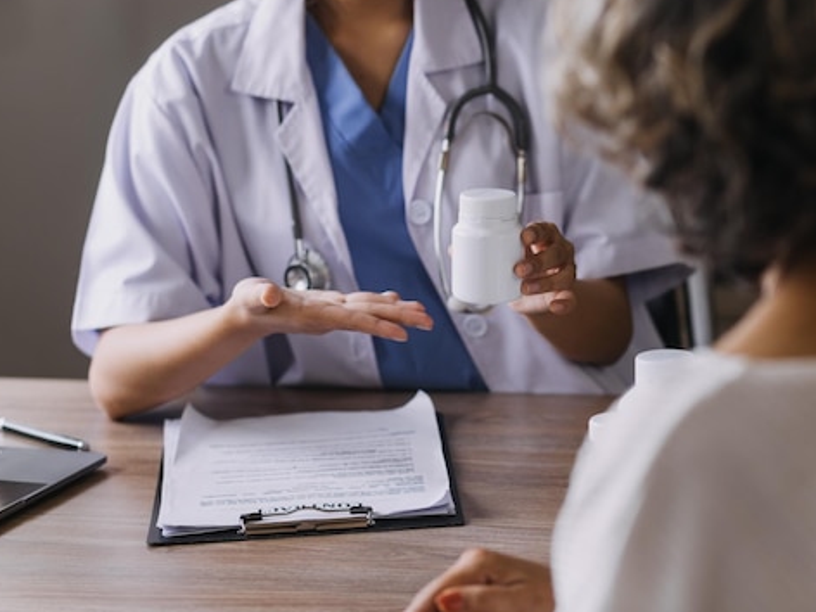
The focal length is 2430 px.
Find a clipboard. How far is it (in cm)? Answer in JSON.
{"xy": [315, 521], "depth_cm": 179.8}
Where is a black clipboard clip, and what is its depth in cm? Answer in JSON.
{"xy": [306, 519], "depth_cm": 180.1}
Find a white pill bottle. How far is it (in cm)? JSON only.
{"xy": [486, 248], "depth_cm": 189.2}
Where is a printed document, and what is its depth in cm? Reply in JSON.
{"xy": [303, 465], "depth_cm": 189.8}
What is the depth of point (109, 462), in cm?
194.5
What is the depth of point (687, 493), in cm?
130.0
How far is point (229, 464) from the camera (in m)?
1.91
